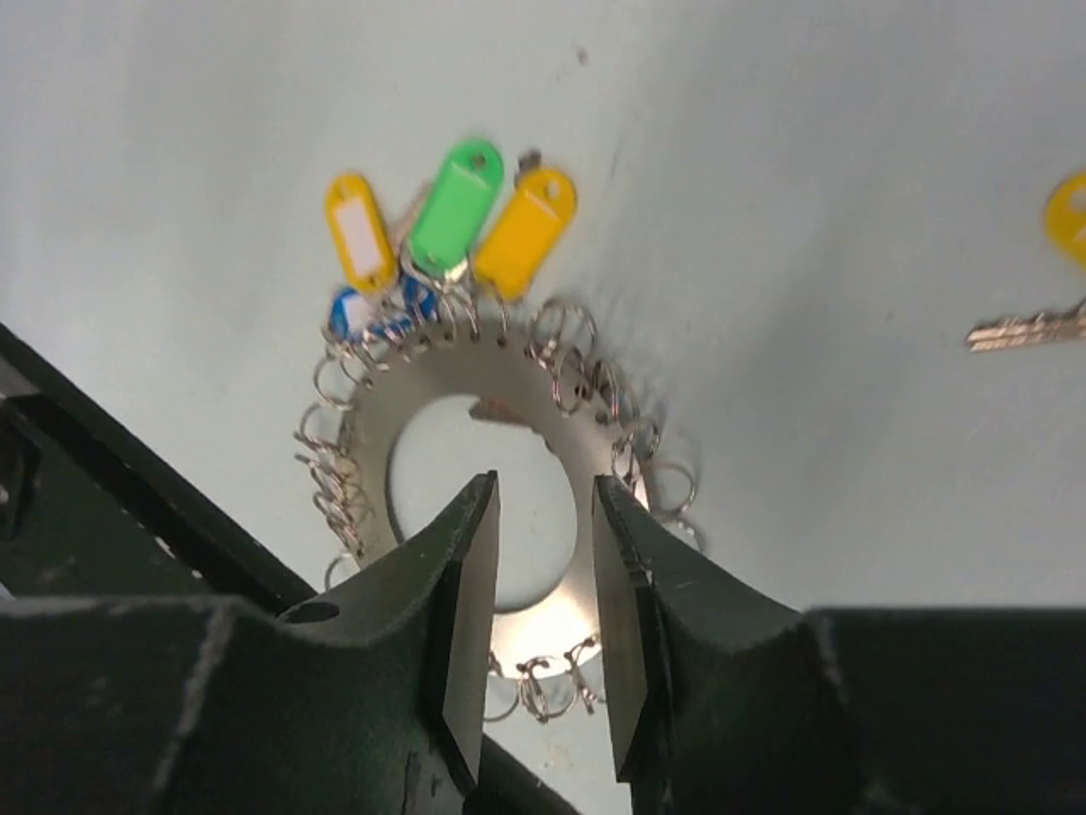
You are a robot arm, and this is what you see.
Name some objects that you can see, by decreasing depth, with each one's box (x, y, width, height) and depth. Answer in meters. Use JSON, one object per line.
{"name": "metal ring", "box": [295, 402, 41, 51], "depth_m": 0.291}
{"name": "metal ring", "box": [516, 655, 63, 68], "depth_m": 0.266}
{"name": "yellow key tag", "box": [324, 173, 71, 122], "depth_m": 0.256}
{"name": "silver key", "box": [389, 182, 42, 69], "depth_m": 0.251}
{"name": "metal ring", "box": [399, 239, 73, 55], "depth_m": 0.243}
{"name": "green key tag", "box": [409, 139, 95, 139], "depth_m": 0.233}
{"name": "metal ring", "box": [526, 297, 71, 66], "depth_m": 0.231}
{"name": "metal ring", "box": [611, 416, 49, 70], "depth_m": 0.226}
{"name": "yellow key tag", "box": [473, 166, 104, 135], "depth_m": 0.223}
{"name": "silver key", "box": [966, 301, 120, 50], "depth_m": 0.173}

